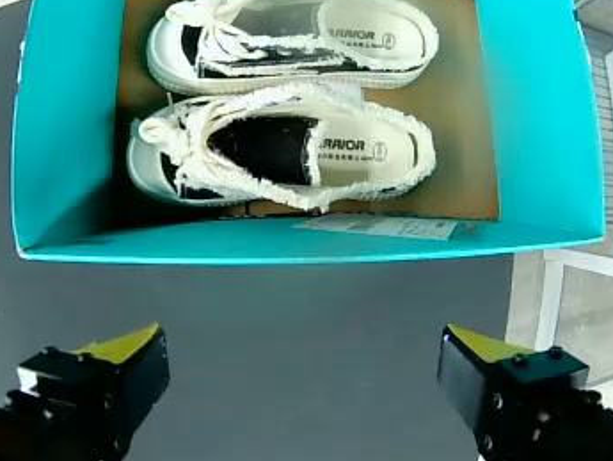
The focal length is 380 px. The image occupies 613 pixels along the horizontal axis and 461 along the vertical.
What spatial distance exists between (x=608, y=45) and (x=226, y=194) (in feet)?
5.04

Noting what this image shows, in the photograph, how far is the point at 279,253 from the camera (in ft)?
0.68

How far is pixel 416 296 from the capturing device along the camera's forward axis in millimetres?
356

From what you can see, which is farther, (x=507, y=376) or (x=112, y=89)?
(x=112, y=89)

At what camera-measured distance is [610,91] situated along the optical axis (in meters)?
0.96

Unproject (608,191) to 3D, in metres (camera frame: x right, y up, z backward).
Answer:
(1.078, 0.116, -1.009)

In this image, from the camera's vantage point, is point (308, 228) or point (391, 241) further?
point (308, 228)

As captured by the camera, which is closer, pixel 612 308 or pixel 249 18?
pixel 249 18

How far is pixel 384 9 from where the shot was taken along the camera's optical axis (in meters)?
0.29

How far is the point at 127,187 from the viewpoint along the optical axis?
1.104 ft

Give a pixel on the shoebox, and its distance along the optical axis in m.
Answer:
[64,82], 0.237 m

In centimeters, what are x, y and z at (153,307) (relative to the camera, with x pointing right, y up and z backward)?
(-15.5, -7.9, -35.4)

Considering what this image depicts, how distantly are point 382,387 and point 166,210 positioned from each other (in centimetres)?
28.2

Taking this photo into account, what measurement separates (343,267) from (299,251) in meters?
0.15

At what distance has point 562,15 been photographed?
0.647 feet

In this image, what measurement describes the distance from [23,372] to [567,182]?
0.32m

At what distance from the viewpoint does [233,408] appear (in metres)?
0.36

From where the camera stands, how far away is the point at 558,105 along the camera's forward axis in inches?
9.00
